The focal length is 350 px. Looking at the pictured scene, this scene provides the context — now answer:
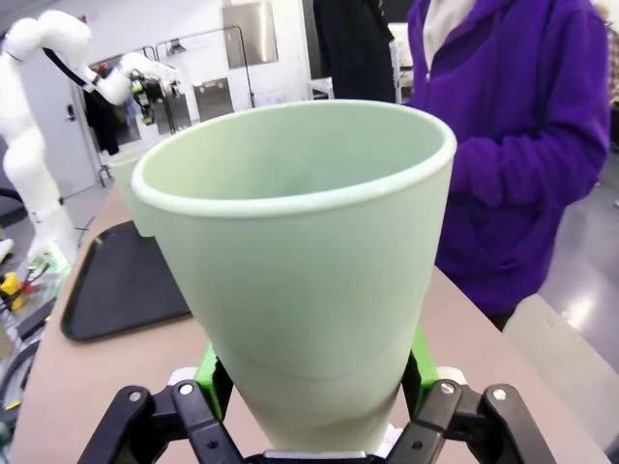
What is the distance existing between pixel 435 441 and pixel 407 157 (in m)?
0.08

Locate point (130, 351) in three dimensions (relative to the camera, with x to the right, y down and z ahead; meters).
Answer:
(-0.229, 0.135, 0.386)

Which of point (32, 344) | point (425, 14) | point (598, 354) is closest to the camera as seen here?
point (425, 14)

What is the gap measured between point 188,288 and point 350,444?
0.09m

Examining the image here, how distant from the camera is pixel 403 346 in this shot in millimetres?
93

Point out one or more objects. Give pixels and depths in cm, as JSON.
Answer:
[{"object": "cup", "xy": [301, 262], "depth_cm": 6.0}]

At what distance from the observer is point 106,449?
0.07m

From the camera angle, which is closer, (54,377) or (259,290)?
(259,290)

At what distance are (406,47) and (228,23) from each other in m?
2.14

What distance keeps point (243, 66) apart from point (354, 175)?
432.7 centimetres

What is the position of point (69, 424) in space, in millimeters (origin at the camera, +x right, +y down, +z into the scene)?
(-275, 205, 289)

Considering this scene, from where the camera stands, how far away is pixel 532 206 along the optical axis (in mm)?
469

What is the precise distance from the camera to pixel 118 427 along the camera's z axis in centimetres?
7.5

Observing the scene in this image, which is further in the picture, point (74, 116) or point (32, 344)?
point (74, 116)

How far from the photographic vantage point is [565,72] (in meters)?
0.35

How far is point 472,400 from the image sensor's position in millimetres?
89

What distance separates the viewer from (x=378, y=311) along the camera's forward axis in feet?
0.24

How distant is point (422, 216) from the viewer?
0.06 meters
